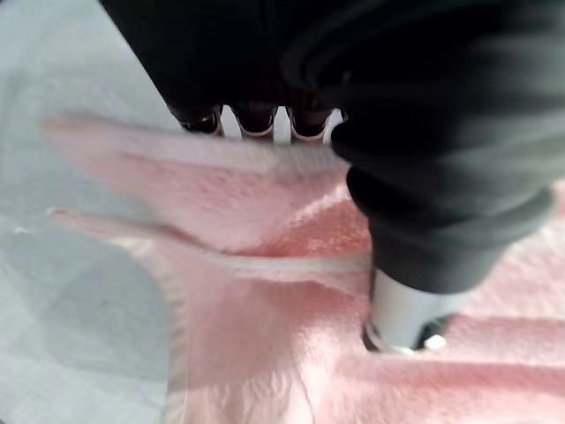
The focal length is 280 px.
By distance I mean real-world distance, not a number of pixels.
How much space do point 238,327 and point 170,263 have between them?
0.064m

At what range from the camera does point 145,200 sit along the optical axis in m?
0.202

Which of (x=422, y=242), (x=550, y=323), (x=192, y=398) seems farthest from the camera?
(x=192, y=398)

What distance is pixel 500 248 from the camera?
0.214 ft

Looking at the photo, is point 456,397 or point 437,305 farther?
point 456,397

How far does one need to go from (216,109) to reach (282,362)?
5.23 inches

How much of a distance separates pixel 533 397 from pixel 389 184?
155mm

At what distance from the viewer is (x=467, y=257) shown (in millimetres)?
67

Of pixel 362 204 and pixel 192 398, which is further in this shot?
pixel 192 398

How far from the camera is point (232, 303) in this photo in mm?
174

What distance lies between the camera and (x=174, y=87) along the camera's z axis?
0.281 feet

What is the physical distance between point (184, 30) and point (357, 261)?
11.3 cm

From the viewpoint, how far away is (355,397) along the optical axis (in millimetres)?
146

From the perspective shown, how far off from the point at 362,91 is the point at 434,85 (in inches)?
0.59

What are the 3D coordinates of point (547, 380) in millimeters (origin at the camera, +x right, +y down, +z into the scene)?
(130, 75, 136)

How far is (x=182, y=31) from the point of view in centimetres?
6.5

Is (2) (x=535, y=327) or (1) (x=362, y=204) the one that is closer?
(1) (x=362, y=204)

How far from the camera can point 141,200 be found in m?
0.203

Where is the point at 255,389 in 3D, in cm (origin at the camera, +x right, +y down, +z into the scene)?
(-1.9, 9.2, 15.9)

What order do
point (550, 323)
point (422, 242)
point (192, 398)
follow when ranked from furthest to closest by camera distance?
point (192, 398) > point (550, 323) > point (422, 242)

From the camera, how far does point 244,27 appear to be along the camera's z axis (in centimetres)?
6.1

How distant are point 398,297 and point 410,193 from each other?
4.1 centimetres

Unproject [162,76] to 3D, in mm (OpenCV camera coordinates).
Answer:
(-37, -45, 82)
